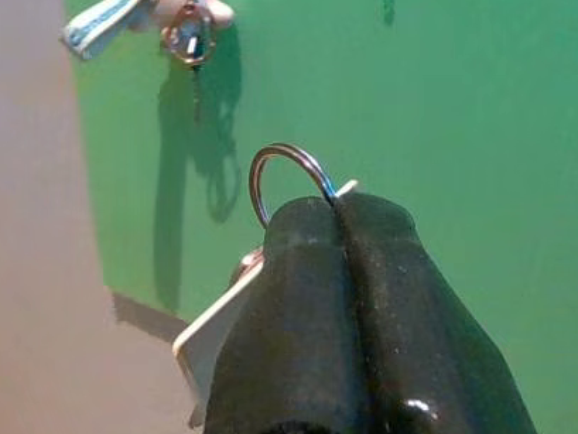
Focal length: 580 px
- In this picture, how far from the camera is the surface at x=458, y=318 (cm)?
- I'd estimate 6.7 centimetres.
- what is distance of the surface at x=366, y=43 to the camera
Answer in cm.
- About 25.6 centimetres from the camera.
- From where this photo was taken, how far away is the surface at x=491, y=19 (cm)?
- Depth: 23.0 centimetres.
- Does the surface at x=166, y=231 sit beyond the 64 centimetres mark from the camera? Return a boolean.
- false
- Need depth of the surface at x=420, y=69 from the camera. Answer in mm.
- That's 252 millimetres.
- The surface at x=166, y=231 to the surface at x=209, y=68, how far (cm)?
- roughly 12.2 centimetres
